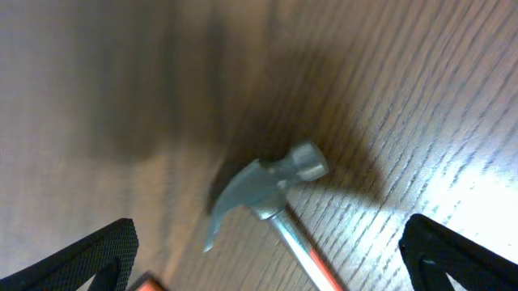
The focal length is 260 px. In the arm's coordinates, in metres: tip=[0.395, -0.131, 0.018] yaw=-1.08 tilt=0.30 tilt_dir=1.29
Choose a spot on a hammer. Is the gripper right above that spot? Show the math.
Hammer: at (256, 189)
Where the gripper would land: (266, 214)
Gap right in the image ≈ -0.006 m
Gap up in the image ≈ 0.011 m
Image right, in the arm's axes = (cos(yaw), sin(yaw)) = (cos(-1.08), sin(-1.08)) = (0.471, -0.882)
Image up, in the arm's axes = (-sin(yaw), cos(yaw)) = (0.882, 0.471)
Move = gap right × image right + gap up × image up = -0.006 × (0.471, -0.882) + 0.011 × (0.882, 0.471) = (0.007, 0.010) m
Target = tip + move = (0.395, -0.131) + (0.007, 0.010) = (0.402, -0.121) m
Length of the move = √(0.007² + 0.010²) = 0.012 m
Lined up (within 0.02 m)? 0.012 < 0.02, so yes
